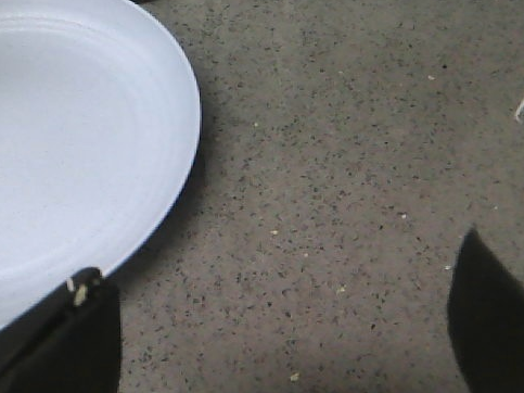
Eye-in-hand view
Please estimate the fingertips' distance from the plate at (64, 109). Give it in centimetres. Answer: 24.7
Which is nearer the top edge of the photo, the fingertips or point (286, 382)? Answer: the fingertips
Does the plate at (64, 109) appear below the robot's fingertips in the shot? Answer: no
